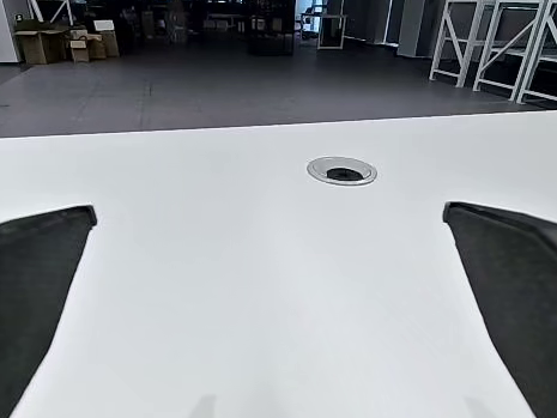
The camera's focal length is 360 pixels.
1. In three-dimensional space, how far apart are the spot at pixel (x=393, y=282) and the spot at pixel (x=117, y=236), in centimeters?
My estimate is 17.6 centimeters.
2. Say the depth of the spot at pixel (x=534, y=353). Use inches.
The camera is 2.4 inches from the spot at pixel (x=534, y=353).
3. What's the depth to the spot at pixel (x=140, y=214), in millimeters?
Approximately 268 millimeters.
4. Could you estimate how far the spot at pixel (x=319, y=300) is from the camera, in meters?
I'd say 0.191 meters.
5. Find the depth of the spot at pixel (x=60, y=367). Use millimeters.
The camera is 155 millimeters from the spot at pixel (x=60, y=367).
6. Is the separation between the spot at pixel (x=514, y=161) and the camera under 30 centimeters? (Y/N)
N
